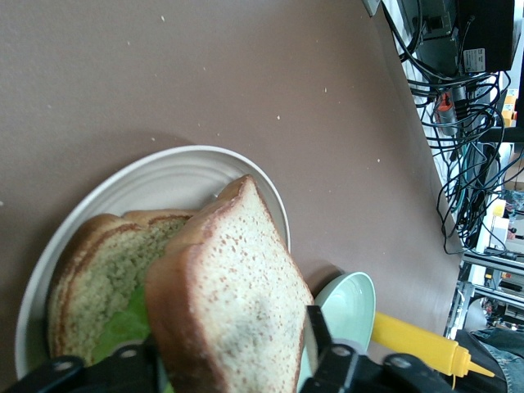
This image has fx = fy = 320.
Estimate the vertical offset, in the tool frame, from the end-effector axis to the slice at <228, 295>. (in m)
About 0.023 m up.
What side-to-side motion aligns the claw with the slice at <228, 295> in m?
Maybe 0.006 m to the left.
